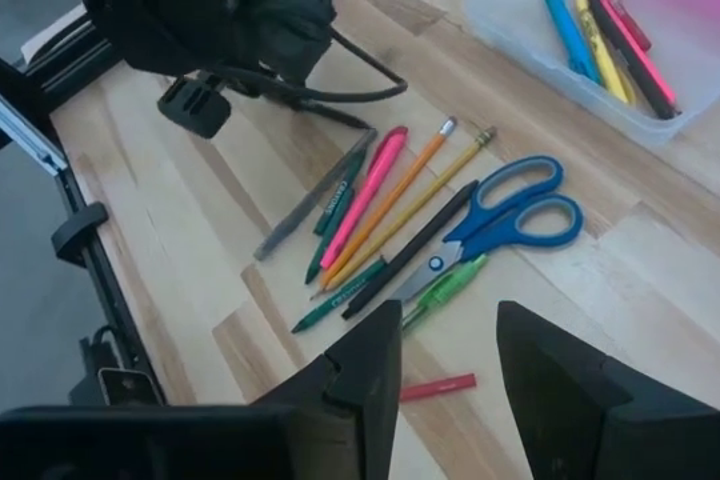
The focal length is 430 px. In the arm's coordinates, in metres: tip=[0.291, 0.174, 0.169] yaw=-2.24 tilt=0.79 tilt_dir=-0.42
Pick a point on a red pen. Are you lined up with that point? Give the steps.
Red pen: at (418, 392)
Where the gripper would land if lowered vertically: (495, 382)
Gap right in the picture ~ -0.050 m
Gap up in the picture ~ -0.005 m
Picture right, in the arm's axes = (cos(yaw), sin(yaw)) = (cos(-2.24), sin(-2.24)) = (-0.620, -0.784)
Picture up, in the arm's axes = (-sin(yaw), cos(yaw)) = (0.784, -0.620)
Move = gap right * picture right + gap up * picture up = -0.050 * (-0.620, -0.784) + (-0.005) * (0.784, -0.620) = (0.027, 0.042) m
Goal = tip + move = (0.291, 0.174) + (0.027, 0.042) = (0.318, 0.216) m
Distance to move = sqrt(0.027**2 + 0.042**2) = 0.050 m
Lined up (within 0.02 m)? 0.050 >= 0.02, so no
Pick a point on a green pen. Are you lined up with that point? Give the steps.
Green pen: at (352, 287)
Where the gripper would land if lowered vertically: (495, 382)
Gap right in the picture ~ -0.101 m
Gap up in the picture ~ 0.071 m
Picture right, in the arm's axes = (cos(yaw), sin(yaw)) = (cos(-2.24), sin(-2.24)) = (-0.620, -0.784)
Picture up, in the arm's axes = (-sin(yaw), cos(yaw)) = (0.784, -0.620)
Move = gap right * picture right + gap up * picture up = -0.101 * (-0.620, -0.784) + 0.071 * (0.784, -0.620) = (0.118, 0.035) m
Goal = tip + move = (0.291, 0.174) + (0.118, 0.035) = (0.409, 0.209) m
Distance to move = sqrt(0.118**2 + 0.035**2) = 0.123 m
Lined up (within 0.02 m)? 0.123 >= 0.02, so no
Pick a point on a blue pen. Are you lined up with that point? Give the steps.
Blue pen: at (582, 62)
Where the gripper would land if lowered vertically: (495, 382)
Gap right in the picture ~ 0.087 m
Gap up in the picture ~ 0.241 m
Picture right, in the arm's axes = (cos(yaw), sin(yaw)) = (cos(-2.24), sin(-2.24)) = (-0.620, -0.784)
Picture up, in the arm's axes = (-sin(yaw), cos(yaw)) = (0.784, -0.620)
Move = gap right * picture right + gap up * picture up = 0.087 * (-0.620, -0.784) + 0.241 * (0.784, -0.620) = (0.135, -0.218) m
Goal = tip + move = (0.291, 0.174) + (0.135, -0.218) = (0.426, -0.044) m
Distance to move = sqrt(0.135**2 + (-0.218)**2) = 0.256 m
Lined up (within 0.02 m)? 0.256 >= 0.02, so no
